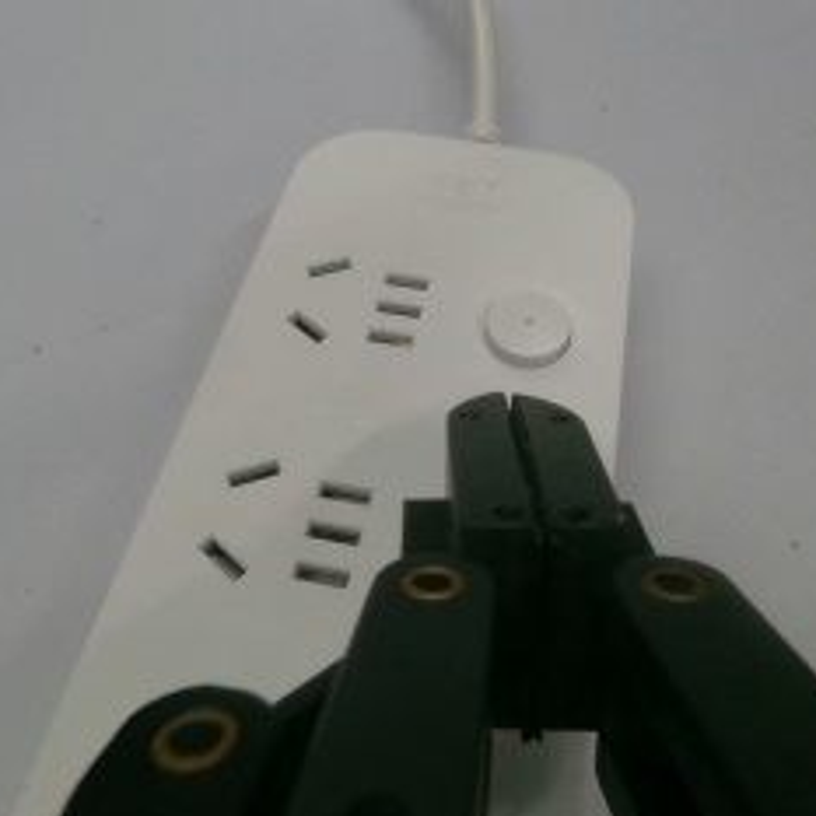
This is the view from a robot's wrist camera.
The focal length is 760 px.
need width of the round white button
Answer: 1.4 centimetres.
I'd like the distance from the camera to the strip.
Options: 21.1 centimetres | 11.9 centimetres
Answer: 11.9 centimetres
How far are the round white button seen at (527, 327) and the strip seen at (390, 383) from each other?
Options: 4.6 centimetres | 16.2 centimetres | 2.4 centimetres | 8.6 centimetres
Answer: 2.4 centimetres
